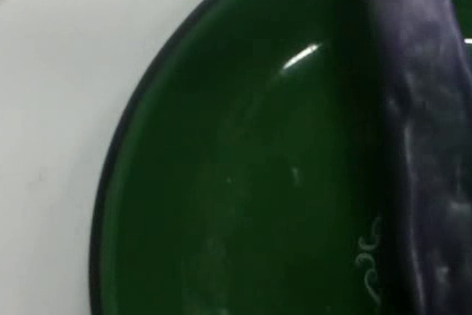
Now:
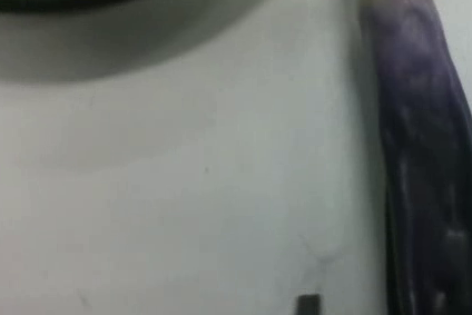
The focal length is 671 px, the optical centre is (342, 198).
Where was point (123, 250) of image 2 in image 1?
out of view
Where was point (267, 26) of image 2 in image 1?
out of view
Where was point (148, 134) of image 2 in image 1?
out of view
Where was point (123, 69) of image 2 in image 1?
out of view
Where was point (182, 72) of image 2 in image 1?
out of view
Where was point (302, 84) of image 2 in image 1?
out of view
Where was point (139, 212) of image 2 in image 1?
out of view
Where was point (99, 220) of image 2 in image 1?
out of view
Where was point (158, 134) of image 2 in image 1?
out of view
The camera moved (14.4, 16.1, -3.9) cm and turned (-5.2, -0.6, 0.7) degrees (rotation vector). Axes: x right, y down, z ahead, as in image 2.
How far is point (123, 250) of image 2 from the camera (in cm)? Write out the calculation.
In image 1: out of view, so can't triangulate
Depth ≈ 23.5 cm
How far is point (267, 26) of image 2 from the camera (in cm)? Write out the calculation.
In image 1: out of view, so can't triangulate
Depth ≈ 24.7 cm
